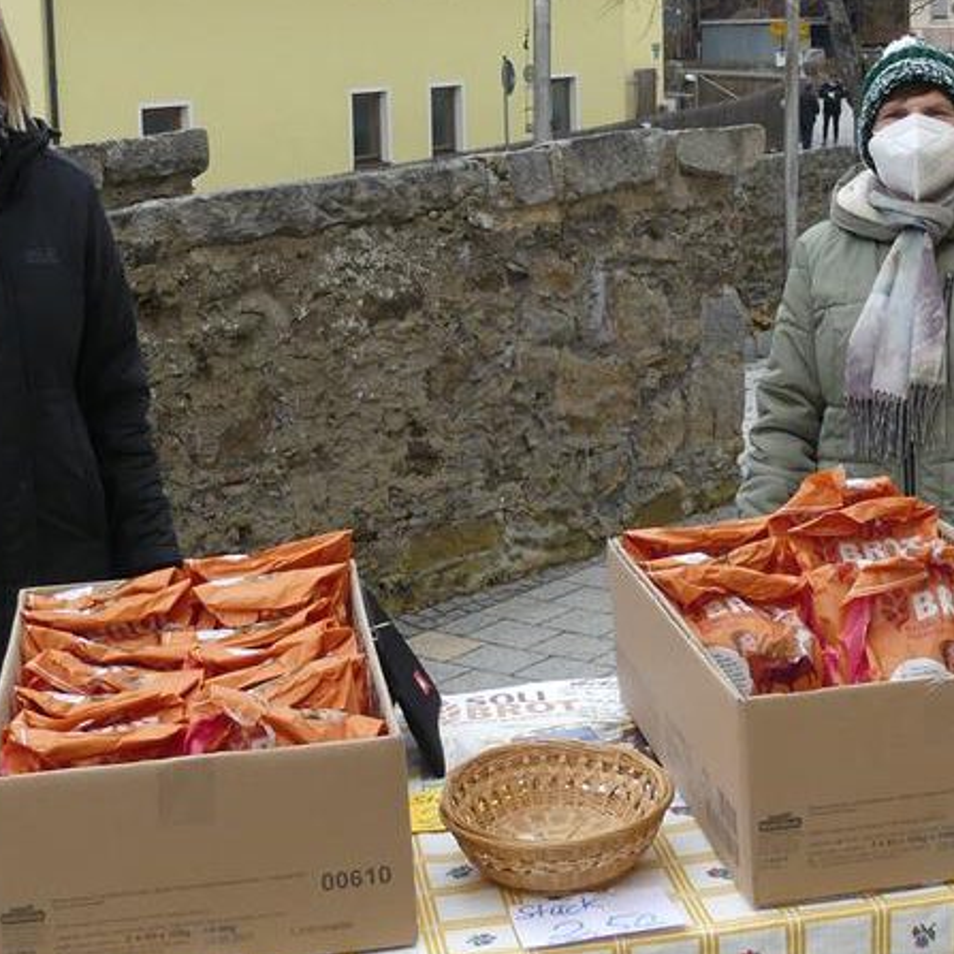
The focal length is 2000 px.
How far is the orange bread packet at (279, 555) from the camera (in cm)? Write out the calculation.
Edge pixels: (189, 571), (353, 538)
Physical size: about 23.5 cm
Size in the image = sqrt((353 - 189)^2 + (571 - 538)^2) = 167 px
Distance = focal length * physical size / size in the image = 2000 * 23.5 / 167 = 281.4 cm
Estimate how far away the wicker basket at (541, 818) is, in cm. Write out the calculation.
Edge pixels: (439, 805), (672, 805)
Physical size: about 30.0 cm
Size in the image = 672 - 439 = 233 px
Distance = focal length * physical size / size in the image = 2000 * 30.0 / 233 = 257.5 cm
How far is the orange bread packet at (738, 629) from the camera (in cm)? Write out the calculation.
Edge pixels: (651, 569), (820, 685)
Physical size: about 26.3 cm
Size in the image = sqrt((820 - 651)^2 + (685 - 569)^2) = 205 px
Distance = focal length * physical size / size in the image = 2000 * 26.3 / 205 = 256.6 cm
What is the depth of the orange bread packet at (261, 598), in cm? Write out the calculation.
Edge pixels: (199, 606), (351, 583)
Physical size: about 20.6 cm
Size in the image = sqrt((351 - 199)^2 + (606 - 583)^2) = 154 px
Distance = focal length * physical size / size in the image = 2000 * 20.6 / 154 = 267.5 cm
